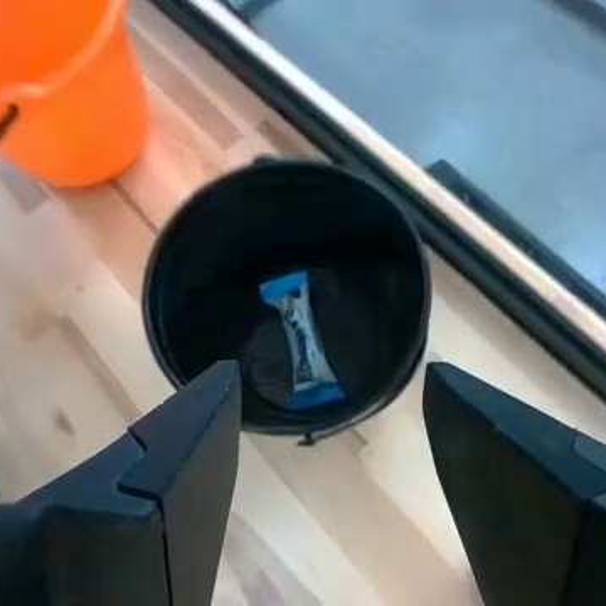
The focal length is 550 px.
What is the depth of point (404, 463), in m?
0.349
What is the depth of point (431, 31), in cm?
149.9
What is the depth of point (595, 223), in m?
1.258
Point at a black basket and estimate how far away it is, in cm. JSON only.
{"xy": [180, 287], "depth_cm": 31.3}
